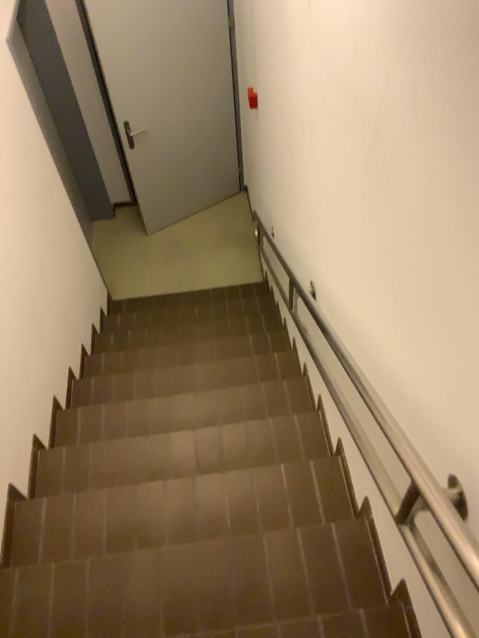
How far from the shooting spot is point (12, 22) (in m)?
2.47

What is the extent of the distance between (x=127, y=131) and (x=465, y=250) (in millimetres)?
3540

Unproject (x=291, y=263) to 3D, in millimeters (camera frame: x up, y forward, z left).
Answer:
(269, 2756, -252)

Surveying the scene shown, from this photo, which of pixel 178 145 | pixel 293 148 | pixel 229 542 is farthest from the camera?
pixel 178 145

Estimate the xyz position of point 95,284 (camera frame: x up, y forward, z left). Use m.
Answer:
(0.23, 3.85, 0.98)

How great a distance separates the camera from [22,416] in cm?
220

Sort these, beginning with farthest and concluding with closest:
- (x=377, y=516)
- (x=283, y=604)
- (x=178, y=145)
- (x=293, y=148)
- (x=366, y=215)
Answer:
1. (x=178, y=145)
2. (x=293, y=148)
3. (x=283, y=604)
4. (x=377, y=516)
5. (x=366, y=215)

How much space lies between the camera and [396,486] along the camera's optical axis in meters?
1.28

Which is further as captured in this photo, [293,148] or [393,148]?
[293,148]

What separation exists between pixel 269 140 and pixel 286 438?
153cm

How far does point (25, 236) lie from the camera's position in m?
2.48

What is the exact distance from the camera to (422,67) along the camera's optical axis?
0.88 meters

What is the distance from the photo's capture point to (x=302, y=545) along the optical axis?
173 cm

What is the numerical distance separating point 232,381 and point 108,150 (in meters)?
2.40

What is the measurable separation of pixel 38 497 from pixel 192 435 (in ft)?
2.10

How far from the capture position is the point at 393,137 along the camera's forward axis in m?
1.06

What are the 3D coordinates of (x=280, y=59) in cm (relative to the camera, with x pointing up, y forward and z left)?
(102, 222, -16)

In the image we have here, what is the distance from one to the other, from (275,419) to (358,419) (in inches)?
32.5

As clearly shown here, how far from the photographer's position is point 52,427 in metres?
2.52

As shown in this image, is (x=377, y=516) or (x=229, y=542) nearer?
(x=377, y=516)

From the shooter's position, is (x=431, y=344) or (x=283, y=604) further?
(x=283, y=604)

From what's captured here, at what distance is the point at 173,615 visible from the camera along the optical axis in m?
1.57

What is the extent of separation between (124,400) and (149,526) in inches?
37.7
